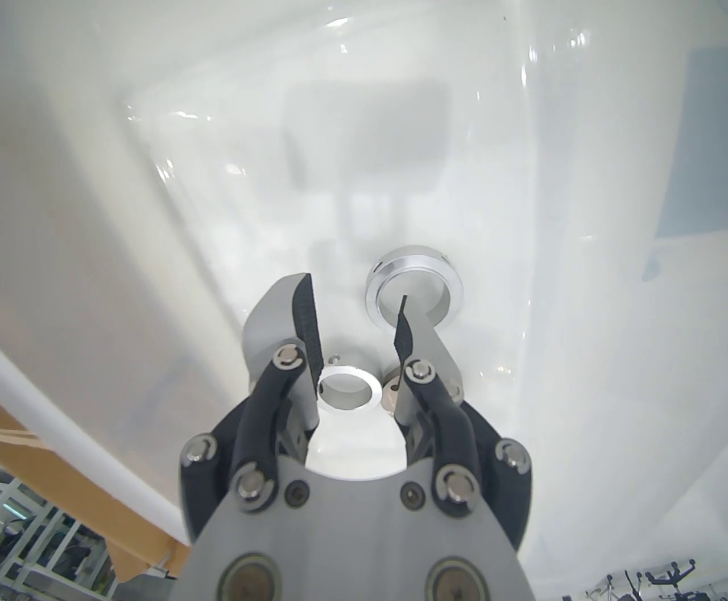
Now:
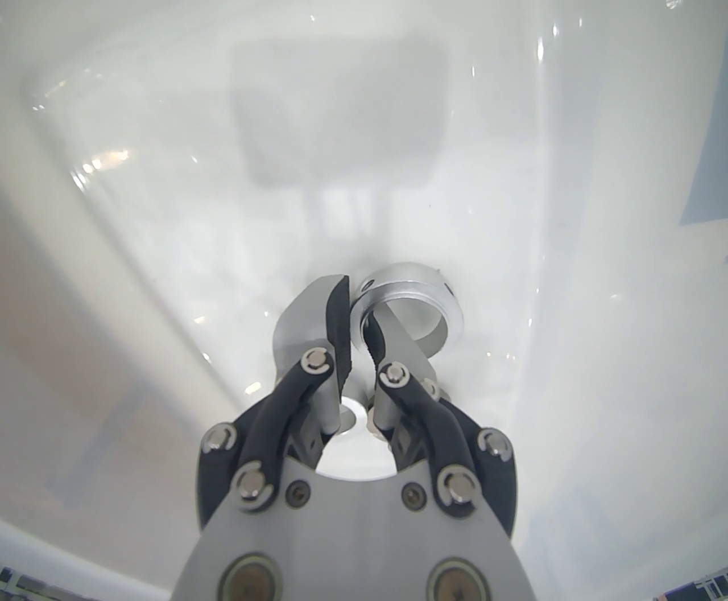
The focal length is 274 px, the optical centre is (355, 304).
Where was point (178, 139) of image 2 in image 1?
[242, 148]
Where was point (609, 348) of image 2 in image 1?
[602, 336]
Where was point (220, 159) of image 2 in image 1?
[273, 165]
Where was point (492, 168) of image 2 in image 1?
[489, 175]
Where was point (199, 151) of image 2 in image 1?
[257, 158]
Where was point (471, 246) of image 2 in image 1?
[472, 239]
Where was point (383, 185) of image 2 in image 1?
[400, 187]
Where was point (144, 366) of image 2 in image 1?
[190, 340]
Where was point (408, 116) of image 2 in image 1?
[421, 134]
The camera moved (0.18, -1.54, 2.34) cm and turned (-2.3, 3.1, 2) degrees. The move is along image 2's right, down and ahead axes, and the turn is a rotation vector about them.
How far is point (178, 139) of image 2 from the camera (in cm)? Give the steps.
Same point in image 1: (242, 148)
Lens distortion: too large to triangulate
Depth by eye ≈ 9.1 cm
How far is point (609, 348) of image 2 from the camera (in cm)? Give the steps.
Same point in image 1: (602, 336)
Lens distortion: too large to triangulate
Depth by eye ≈ 13.6 cm
